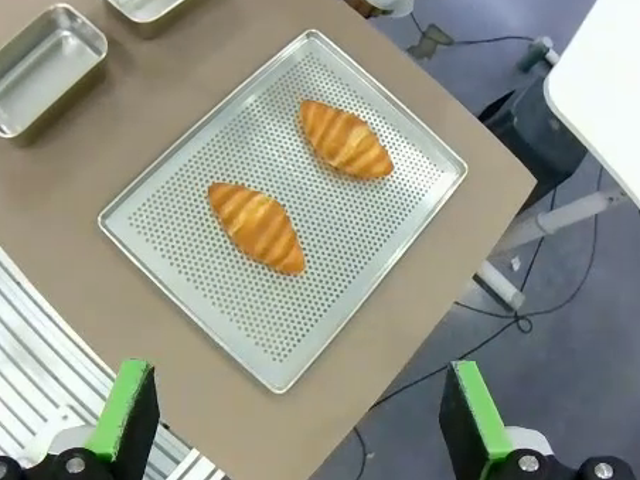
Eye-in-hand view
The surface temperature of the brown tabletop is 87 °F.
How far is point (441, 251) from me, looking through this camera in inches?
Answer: 26.8 inches
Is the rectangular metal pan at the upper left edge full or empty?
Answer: The metal pan is empty.
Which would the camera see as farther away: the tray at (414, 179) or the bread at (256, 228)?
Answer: The tray
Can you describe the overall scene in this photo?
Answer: A brown tabletop holds a perforated metal tray with two croissants on it, and metal pans sit near the upper left. Two black and green gripper parts reach in from the bottom. Cables run across the grey floor to the right, beside part of a white surface.
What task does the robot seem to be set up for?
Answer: Handling baked goods
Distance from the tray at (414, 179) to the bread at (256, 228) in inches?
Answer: 9.4 inches
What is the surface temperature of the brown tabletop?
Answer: The surface temperature of the brown tabletop is 87 °F.
